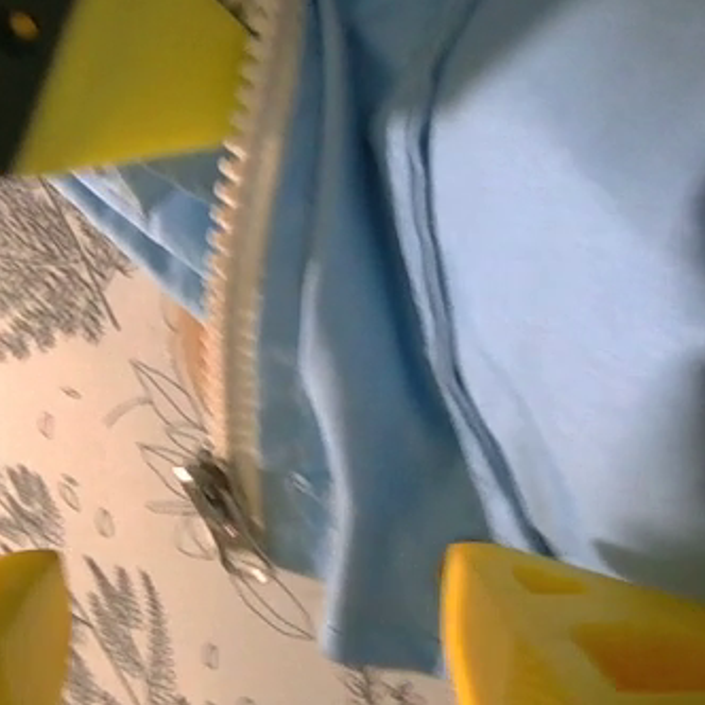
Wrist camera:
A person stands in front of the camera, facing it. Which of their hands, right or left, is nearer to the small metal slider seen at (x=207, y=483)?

Right.

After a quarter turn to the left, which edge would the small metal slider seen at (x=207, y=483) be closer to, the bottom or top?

Bottom.

